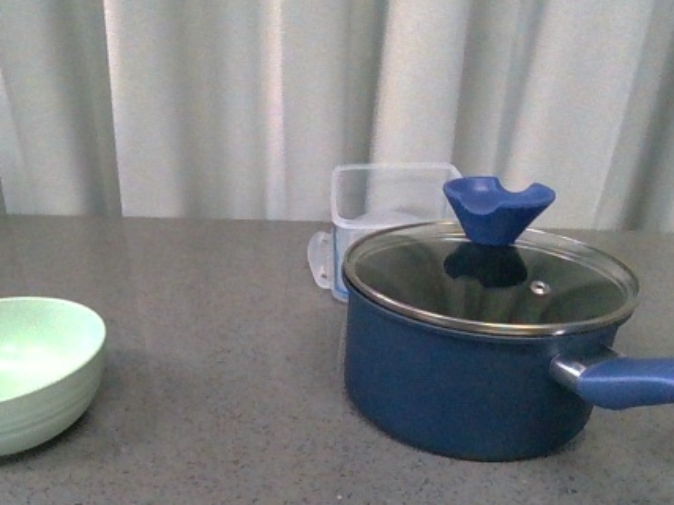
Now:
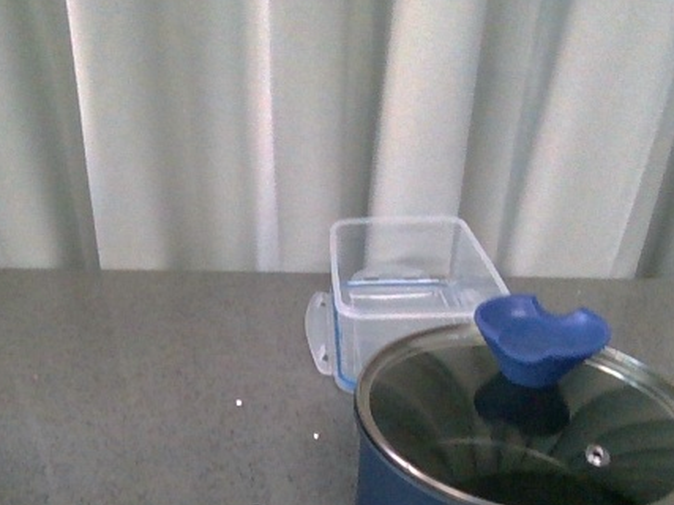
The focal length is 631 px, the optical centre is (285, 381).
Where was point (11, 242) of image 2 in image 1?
[42, 190]
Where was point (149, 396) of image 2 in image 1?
[165, 304]
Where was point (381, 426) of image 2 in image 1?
[366, 282]
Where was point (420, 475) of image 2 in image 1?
[393, 304]
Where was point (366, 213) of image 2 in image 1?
[366, 162]
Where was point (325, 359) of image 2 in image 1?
[324, 276]
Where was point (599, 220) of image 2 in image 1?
[580, 174]
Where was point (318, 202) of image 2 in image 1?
[322, 154]
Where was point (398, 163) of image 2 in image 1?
[395, 117]
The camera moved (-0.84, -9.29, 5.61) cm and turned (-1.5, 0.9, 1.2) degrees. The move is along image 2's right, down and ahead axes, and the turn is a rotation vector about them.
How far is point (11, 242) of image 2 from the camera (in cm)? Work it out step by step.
Match in image 1: (42, 190)
Lens distortion: small
Without the rotation = (42, 190) rotated by (1.5, -0.9, -1.2) degrees = (24, 176)
Parallax in y = 176 - 242 = -66 px
Pixels from centre = 176 - 381 = -205 px
Depth = (focal length * move down - pixels from centre * move ahead) / parallax = (631 * (-9.29) - (-205) * 5.61) / (-66) = (-5861.99 - (-1150.05)) / (-66) = -4711.94 / (-66) = 71.4 cm
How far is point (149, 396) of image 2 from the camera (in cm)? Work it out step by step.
Match in image 1: (165, 304)
Lens distortion: small
Without the rotation = (165, 304) rotated by (1.5, -0.9, -1.2) degrees = (152, 290)
Parallax in y = 290 - 396 = -106 px
Pixels from centre = 290 - 381 = -91 px
Depth = (focal length * move down - pixels from centre * move ahead) / parallax = (631 * (-9.29) - (-91) * 5.61) / (-106) = (-5861.99 - (-510.51)) / (-106) = -5351.48 / (-106) = 50.5 cm
